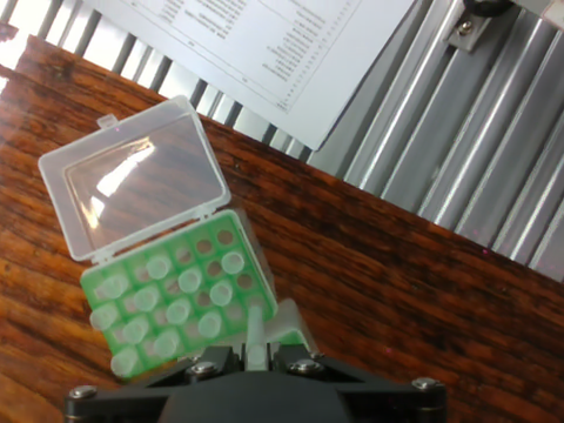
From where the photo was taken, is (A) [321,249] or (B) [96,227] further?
(A) [321,249]

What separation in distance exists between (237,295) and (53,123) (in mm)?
271

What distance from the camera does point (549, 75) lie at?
51.1cm

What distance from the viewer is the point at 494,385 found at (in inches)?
20.73

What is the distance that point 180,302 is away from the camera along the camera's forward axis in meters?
0.370

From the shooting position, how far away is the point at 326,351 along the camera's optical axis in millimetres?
524

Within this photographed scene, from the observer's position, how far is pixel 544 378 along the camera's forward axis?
526 millimetres

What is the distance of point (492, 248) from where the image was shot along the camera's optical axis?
52.0 centimetres

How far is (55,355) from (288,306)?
9.36 inches

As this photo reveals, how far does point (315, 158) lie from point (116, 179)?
18.6 centimetres

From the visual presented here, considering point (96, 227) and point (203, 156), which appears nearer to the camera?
point (96, 227)

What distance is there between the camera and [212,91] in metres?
0.507

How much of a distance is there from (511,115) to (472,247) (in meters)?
0.130

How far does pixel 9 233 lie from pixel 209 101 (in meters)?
0.234

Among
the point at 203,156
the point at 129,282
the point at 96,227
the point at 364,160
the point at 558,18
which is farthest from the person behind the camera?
the point at 364,160

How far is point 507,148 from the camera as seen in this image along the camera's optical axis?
51.5 centimetres

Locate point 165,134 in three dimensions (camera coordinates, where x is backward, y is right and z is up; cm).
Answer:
(-44.7, -9.9, 6.5)

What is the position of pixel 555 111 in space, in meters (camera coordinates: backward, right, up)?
(-0.513, 0.259, 0.095)

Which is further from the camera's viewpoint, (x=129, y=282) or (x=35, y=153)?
(x=35, y=153)

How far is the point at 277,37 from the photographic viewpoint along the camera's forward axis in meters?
0.503

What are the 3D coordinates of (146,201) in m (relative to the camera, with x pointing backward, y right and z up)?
(-0.480, -0.124, 0.009)

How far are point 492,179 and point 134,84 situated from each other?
1.166 ft

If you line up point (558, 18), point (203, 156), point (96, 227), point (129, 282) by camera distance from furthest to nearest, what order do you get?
point (203, 156) → point (96, 227) → point (129, 282) → point (558, 18)
